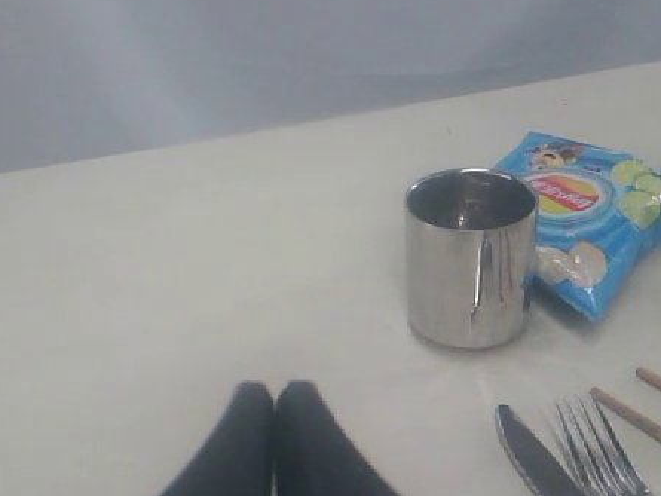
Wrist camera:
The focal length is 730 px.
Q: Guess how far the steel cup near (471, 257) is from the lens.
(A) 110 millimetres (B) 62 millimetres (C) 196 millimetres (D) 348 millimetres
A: (D) 348 millimetres
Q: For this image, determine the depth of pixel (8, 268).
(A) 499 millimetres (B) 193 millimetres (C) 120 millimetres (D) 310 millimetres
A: (A) 499 millimetres
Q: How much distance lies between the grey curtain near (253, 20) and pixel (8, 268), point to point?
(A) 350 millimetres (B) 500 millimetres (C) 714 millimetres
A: (B) 500 millimetres
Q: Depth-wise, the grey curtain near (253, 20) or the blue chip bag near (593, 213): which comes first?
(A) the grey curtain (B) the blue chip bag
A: (B) the blue chip bag
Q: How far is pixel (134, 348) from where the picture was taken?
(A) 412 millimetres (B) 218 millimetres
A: (A) 412 millimetres
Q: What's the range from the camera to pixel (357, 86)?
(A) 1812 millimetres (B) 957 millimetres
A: (B) 957 millimetres
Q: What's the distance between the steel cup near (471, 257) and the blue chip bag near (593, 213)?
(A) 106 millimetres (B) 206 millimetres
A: (A) 106 millimetres
